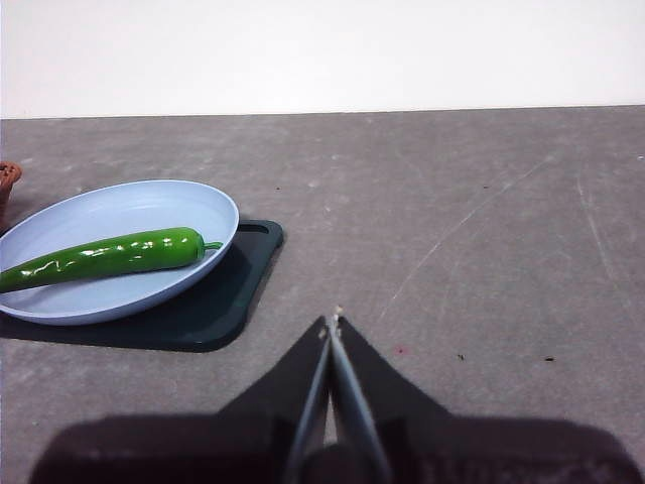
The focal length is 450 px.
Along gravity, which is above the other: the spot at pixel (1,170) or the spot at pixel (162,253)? The spot at pixel (1,170)
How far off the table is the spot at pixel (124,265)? 2.1 centimeters
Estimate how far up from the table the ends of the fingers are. 12.7 centimeters
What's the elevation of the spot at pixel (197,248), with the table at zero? 2.7 centimeters
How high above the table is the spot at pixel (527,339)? 0.0 centimeters
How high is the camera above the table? 22.0 centimeters
